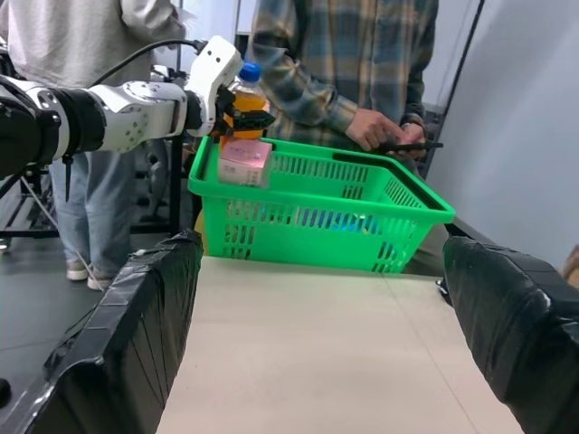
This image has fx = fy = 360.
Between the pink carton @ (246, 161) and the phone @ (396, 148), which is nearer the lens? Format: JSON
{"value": "pink carton"}
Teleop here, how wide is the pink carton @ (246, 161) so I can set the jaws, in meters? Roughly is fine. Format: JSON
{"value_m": 0.07}
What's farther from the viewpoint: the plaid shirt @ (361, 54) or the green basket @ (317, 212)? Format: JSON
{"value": "plaid shirt"}
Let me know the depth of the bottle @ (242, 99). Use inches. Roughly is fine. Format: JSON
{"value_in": 19}
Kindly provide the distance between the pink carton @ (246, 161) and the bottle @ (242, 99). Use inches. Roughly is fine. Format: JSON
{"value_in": 3}
